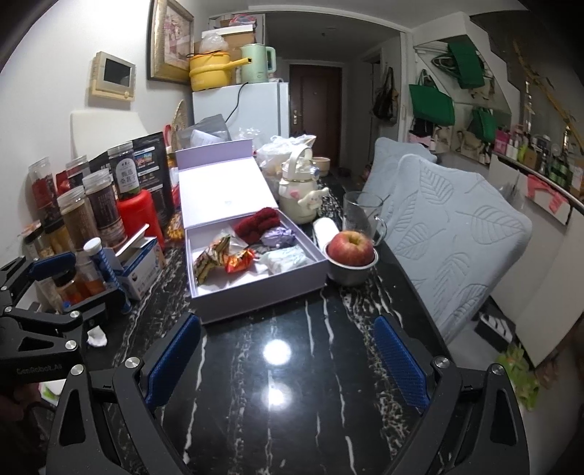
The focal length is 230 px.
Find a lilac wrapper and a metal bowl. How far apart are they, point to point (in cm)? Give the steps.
Lilac wrapper: at (280, 236), depth ≈ 44.4 cm
Metal bowl: at (347, 276), depth ≈ 35.6 cm
Gap across the image ≈ 13.1 cm
Depth gap = 44.4 - 35.6 = 8.8 cm
Straight-line distance = √(gap across the image² + depth gap²) = √(13.1² + 8.8²) = 15.8 cm
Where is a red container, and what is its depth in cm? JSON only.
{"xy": [137, 212], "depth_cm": 38.0}
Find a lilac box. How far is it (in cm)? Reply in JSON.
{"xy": [223, 187], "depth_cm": 52.9}
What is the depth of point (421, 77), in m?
1.27
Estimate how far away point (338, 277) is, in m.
0.37
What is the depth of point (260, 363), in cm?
26.7
